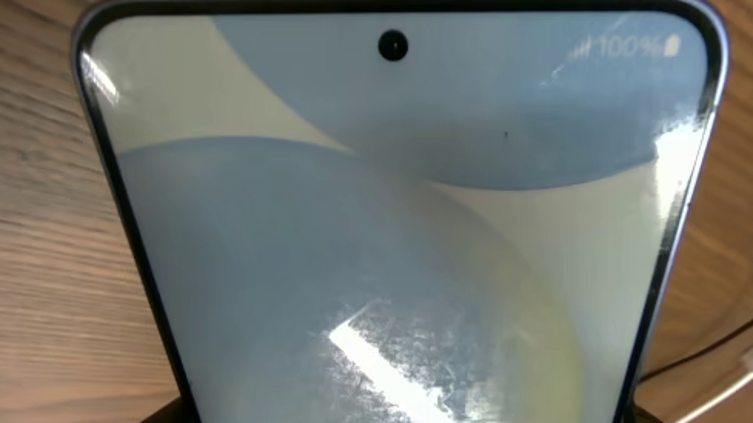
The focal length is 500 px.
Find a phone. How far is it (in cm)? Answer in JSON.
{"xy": [401, 159], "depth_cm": 6.2}
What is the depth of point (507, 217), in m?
0.065
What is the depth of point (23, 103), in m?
0.118
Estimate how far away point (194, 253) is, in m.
0.069
